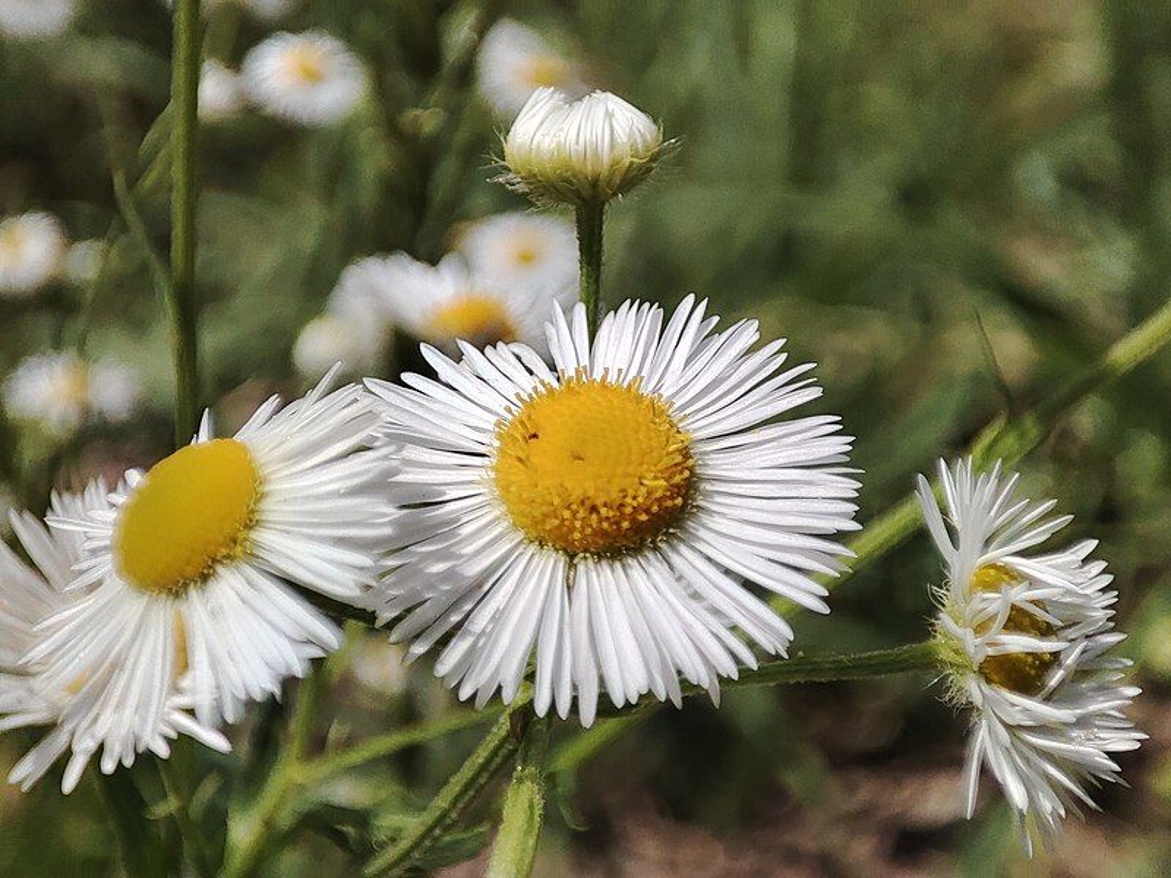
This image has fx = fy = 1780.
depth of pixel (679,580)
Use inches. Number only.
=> 2.5
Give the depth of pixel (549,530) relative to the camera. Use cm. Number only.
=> 6.4
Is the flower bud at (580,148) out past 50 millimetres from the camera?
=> yes
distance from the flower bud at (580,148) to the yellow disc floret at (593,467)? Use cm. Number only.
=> 1.4
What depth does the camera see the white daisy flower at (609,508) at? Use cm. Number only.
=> 6.4
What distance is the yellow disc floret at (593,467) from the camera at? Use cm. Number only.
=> 6.4
